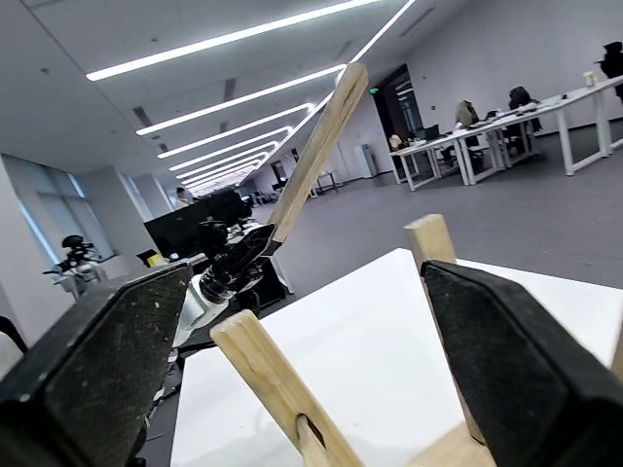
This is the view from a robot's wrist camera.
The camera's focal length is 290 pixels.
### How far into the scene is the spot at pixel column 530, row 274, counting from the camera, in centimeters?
Its depth is about 53.0 centimeters.

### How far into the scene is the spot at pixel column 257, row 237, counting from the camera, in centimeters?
Its depth is about 35.6 centimeters.

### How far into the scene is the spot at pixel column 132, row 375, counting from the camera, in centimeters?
Its depth is about 6.8 centimeters.

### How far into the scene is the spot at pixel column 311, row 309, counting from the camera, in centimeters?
Its depth is about 76.3 centimeters.

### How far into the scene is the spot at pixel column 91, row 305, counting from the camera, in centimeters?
Its depth is about 6.2 centimeters.

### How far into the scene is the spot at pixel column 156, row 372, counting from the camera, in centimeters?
Its depth is about 7.7 centimeters.

